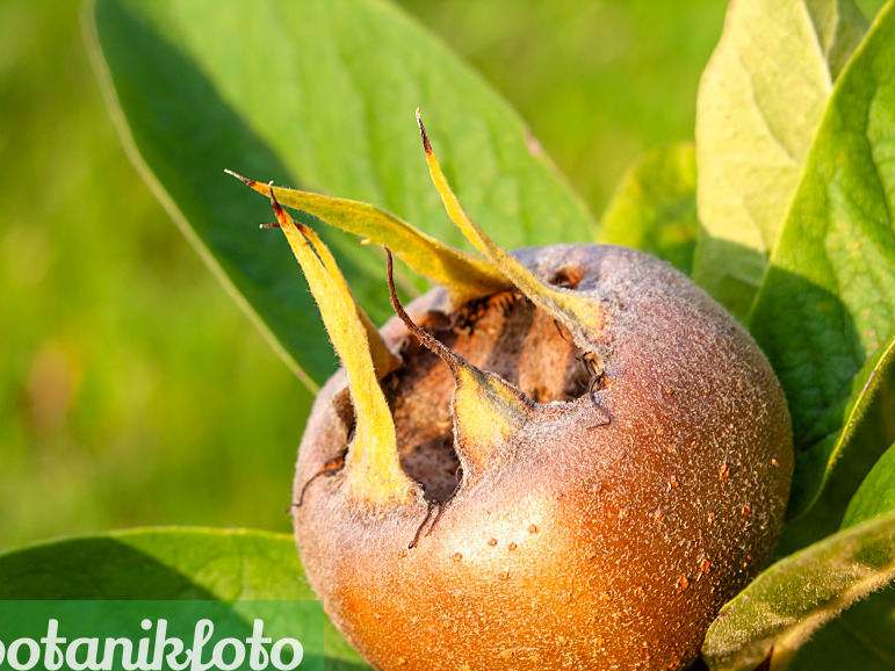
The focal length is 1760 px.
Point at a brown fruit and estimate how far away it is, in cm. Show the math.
Location: (540, 478)
Edge pixels: (325, 601), (763, 359)
Size in pixels = √((763 − 325)² + (601 − 359)²) = 500 px
Actual size ≈ 3.9 cm
Depth = focal length × actual size / size in pixels = 1760 × 3.9 / 500 = 13.7 cm
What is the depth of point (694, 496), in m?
0.14
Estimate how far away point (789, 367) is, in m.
0.16
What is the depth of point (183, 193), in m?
0.18
